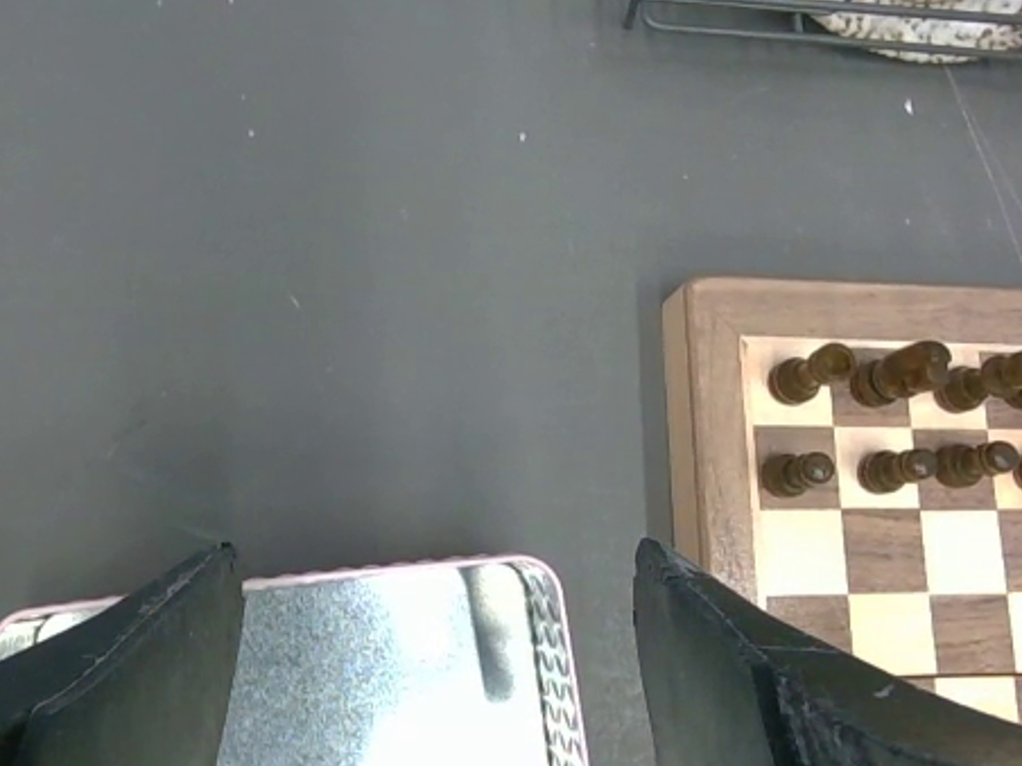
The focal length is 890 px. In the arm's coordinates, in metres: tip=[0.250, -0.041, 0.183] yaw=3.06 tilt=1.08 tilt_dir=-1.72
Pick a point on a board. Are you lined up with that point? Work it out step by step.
Board: pixel (991, 593)
Where the gripper would land, going straight down: (378, 603)
Error right in the image ≈ 0.218 m
Error up in the image ≈ 0.003 m
Image right, in the arm's axes = (cos(yaw), sin(yaw)) = (cos(3.06), sin(3.06)) = (-0.997, 0.082)
Image up, in the arm's axes = (-sin(yaw), cos(yaw)) = (-0.082, -0.997)
Move = error right × image right + error up × image up = 0.218 × (-0.997, 0.082) + 0.003 × (-0.082, -0.997) = (-0.218, 0.015) m
New position = tip + move = (0.250, -0.041) + (-0.218, 0.015) = (0.032, -0.026) m
Distance to move = √((-0.218)² + 0.015²) = 0.219 m
Lined up (within 0.02 m)? 0.219 ≥ 0.02, so no
